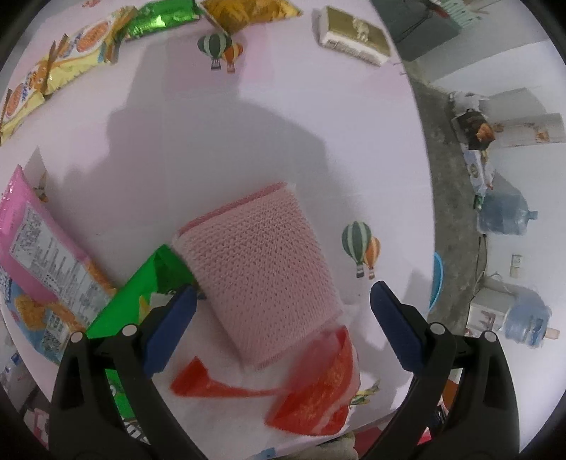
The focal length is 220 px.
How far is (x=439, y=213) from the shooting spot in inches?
34.09

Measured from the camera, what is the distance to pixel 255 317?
11.2 cm

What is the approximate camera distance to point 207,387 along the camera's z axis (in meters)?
0.083

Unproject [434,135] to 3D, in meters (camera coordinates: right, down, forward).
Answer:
(0.763, -0.458, 0.842)

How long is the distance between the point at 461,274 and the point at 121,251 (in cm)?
151.4

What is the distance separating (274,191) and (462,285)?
1.501 meters

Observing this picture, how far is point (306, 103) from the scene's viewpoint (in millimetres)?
146

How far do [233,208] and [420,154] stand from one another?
195 millimetres

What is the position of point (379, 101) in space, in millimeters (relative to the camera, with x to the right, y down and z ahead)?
(90, -117, 167)

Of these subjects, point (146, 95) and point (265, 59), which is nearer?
point (146, 95)

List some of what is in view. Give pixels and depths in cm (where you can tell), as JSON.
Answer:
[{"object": "red plastic bag", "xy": [315, 386]}, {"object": "gold box", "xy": [354, 35]}, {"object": "green snack bag", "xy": [134, 294], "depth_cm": 10.2}, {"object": "pink table", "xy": [248, 124], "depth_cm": 13.5}, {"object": "pink foam mesh sheet", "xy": [262, 269]}, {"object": "pink packet", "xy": [39, 241]}]

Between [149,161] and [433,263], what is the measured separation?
280mm

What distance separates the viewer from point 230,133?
0.132 meters

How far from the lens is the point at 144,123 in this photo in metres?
0.113

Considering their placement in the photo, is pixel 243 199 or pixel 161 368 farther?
pixel 243 199

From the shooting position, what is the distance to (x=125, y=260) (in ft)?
0.377

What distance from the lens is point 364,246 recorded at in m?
0.166

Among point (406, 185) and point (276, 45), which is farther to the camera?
point (406, 185)
